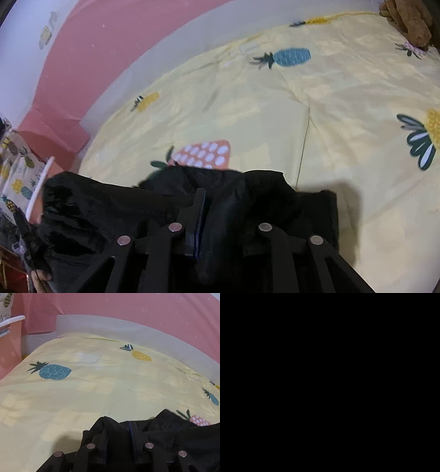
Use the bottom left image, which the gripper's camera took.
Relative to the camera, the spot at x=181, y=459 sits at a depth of 48 millimetres.
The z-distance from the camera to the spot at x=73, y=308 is 573 millimetres.
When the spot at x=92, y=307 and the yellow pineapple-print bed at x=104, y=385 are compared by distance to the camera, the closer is the yellow pineapple-print bed at x=104, y=385.
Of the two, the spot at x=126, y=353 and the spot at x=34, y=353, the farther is the spot at x=126, y=353.
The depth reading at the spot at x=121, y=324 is 587 millimetres.
